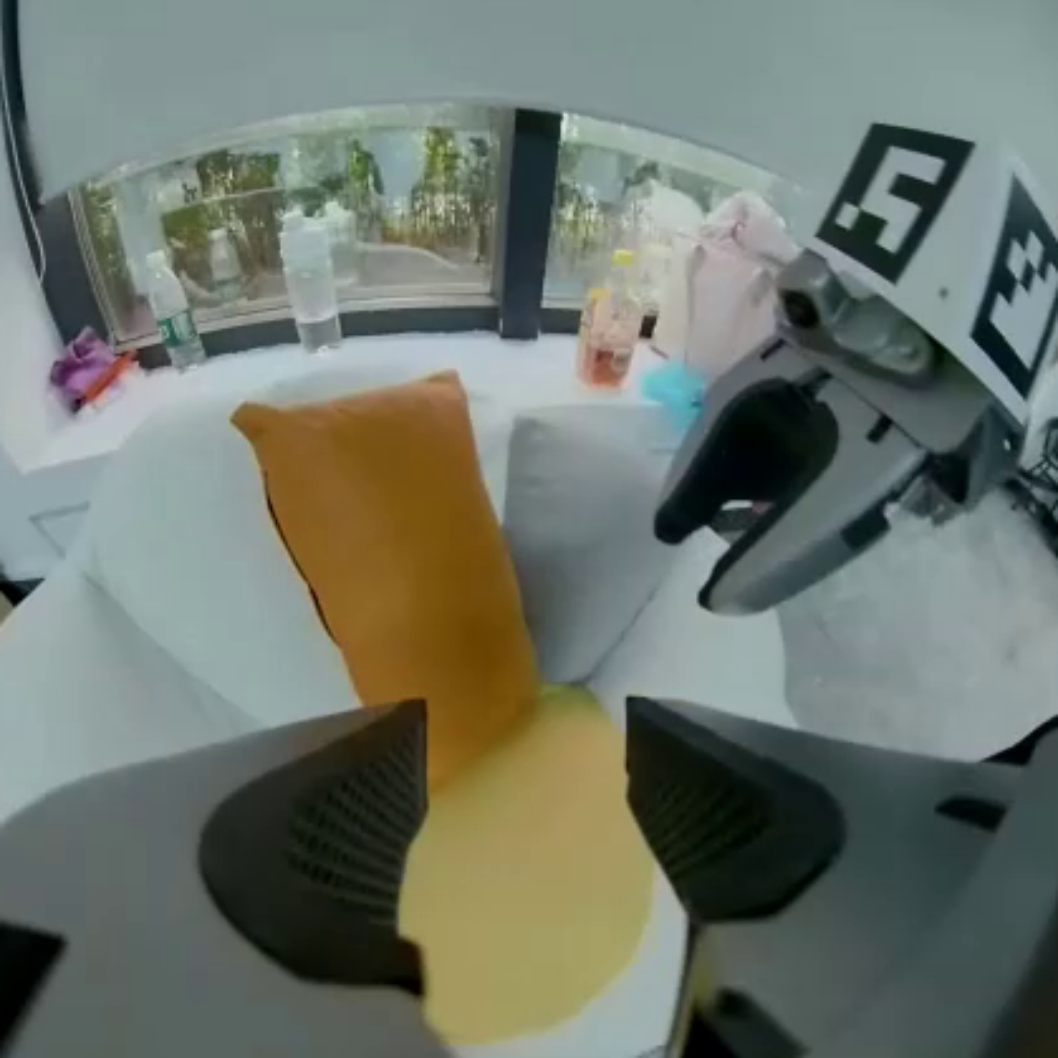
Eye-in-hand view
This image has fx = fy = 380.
### I need the width of the cushion near (385,556). I need it in millimetres. Digits only.
171

